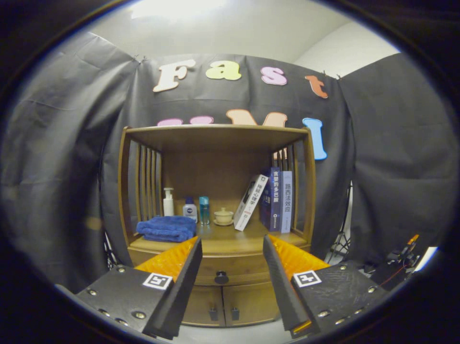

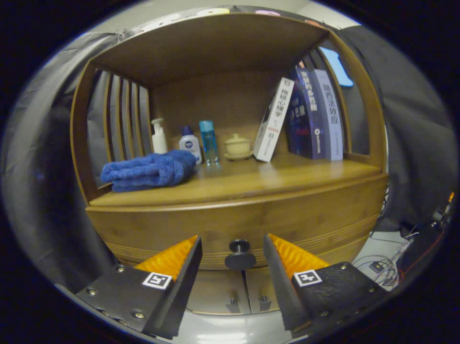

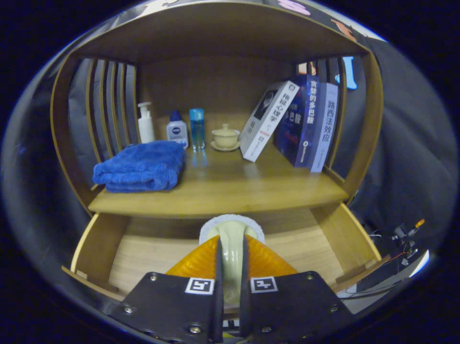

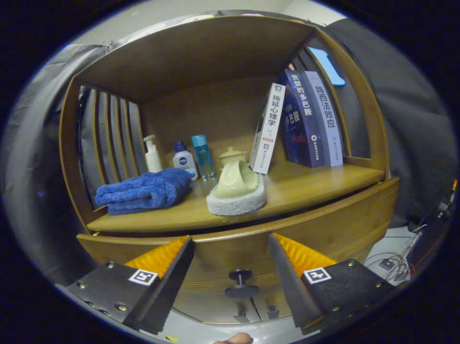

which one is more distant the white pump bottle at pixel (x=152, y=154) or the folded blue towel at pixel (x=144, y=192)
The white pump bottle sits farther back.
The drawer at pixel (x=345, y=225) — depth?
Estimated at 13.9 centimeters.
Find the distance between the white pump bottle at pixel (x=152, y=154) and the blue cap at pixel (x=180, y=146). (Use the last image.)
About 8.9 centimeters apart.
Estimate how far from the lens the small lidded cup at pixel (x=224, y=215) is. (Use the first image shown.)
That's 60.9 centimeters.
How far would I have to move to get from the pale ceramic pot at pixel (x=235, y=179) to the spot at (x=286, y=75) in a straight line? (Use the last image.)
About 30.9 centimeters apart.
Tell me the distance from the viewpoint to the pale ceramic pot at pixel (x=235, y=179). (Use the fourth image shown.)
Roughly 18.2 centimeters.
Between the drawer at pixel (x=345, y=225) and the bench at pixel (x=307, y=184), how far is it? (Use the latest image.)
About 9.8 centimeters, straight-line.
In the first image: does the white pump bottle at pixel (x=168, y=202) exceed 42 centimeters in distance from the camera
Yep
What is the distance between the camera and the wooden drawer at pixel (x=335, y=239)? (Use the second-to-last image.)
Close to 25.2 centimeters.
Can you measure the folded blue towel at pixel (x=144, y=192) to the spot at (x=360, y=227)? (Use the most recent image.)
Around 32.1 centimeters, point to point.
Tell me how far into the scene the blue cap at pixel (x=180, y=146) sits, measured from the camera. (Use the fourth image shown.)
Depth: 44.8 centimeters.
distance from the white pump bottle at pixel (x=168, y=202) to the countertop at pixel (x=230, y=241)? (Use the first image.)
roughly 33.8 centimeters
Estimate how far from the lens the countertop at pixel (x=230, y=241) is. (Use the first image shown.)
Roughly 45.0 centimeters.
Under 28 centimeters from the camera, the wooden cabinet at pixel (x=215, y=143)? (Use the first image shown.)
Nope
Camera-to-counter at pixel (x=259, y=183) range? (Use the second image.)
The counter at pixel (x=259, y=183) sits about 21.3 centimeters away.
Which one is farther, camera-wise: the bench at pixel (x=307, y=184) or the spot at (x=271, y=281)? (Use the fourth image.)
The bench at pixel (x=307, y=184) is the more distant one.
